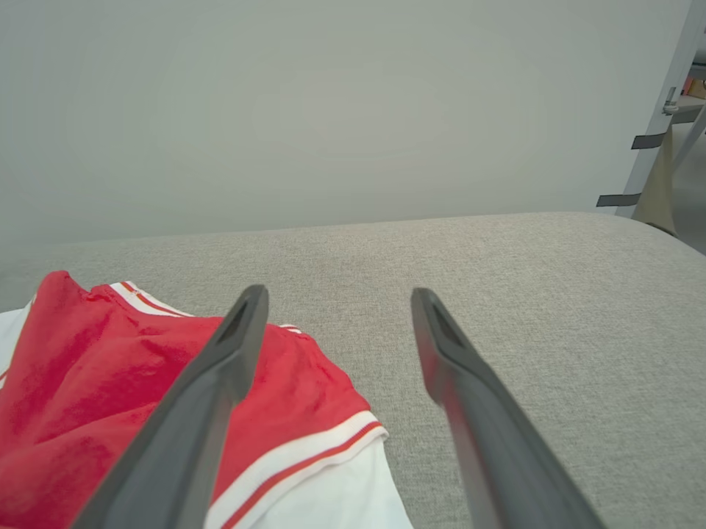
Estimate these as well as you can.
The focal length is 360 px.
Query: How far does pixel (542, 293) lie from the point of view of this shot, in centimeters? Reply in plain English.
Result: From the lens, pixel (542, 293) is about 28.0 centimeters away.
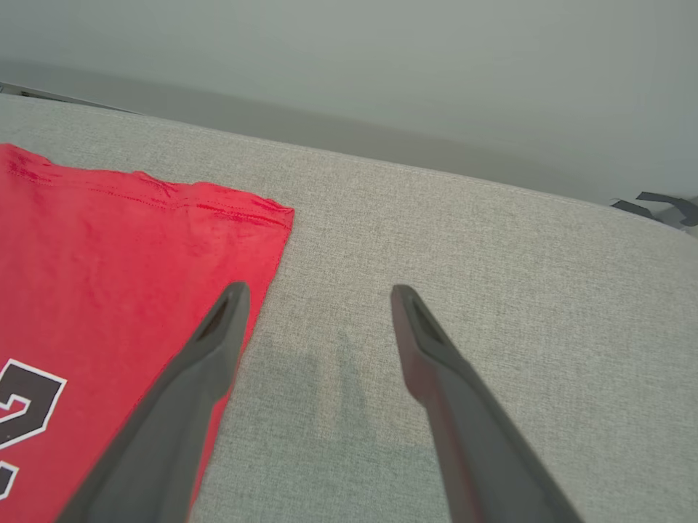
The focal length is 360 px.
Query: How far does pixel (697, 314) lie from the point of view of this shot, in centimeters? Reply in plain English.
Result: From the lens, pixel (697, 314) is about 28.3 centimeters away.
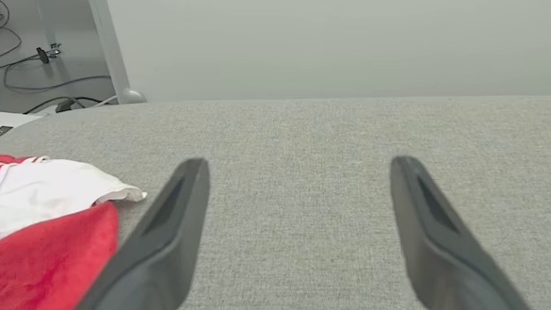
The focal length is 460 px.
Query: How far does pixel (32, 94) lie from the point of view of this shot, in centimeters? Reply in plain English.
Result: From the lens, pixel (32, 94) is about 132.8 centimeters away.
